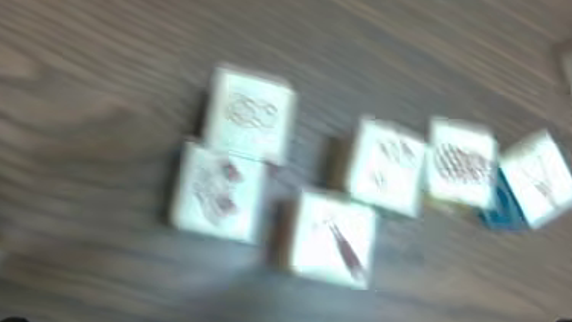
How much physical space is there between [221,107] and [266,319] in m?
0.09

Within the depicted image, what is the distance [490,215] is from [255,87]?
12.5 centimetres

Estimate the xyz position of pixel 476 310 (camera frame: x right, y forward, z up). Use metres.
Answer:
(0.089, 0.229, -0.070)

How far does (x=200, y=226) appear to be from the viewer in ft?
0.57

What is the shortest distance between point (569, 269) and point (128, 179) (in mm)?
215

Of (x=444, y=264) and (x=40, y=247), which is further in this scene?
(x=444, y=264)

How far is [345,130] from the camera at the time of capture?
0.747ft

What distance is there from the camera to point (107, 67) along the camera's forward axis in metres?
0.21

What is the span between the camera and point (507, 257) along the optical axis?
23.8 centimetres

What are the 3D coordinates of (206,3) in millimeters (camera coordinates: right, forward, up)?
(-35, 222, 70)

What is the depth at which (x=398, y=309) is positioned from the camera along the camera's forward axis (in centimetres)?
22.0

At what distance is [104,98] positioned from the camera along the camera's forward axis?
204mm

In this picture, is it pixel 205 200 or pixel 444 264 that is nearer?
pixel 205 200

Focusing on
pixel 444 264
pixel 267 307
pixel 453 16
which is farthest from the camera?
pixel 453 16

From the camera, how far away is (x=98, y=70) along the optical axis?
0.21 meters

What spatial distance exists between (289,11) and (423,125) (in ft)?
0.27

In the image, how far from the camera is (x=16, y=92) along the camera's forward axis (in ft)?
0.64

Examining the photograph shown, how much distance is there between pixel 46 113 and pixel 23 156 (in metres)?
0.02

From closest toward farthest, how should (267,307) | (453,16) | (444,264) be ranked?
(267,307) → (444,264) → (453,16)

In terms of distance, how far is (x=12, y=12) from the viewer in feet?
0.66

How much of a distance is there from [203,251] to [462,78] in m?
0.15

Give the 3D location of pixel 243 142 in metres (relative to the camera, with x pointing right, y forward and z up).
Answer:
(-0.016, 0.184, 0.007)
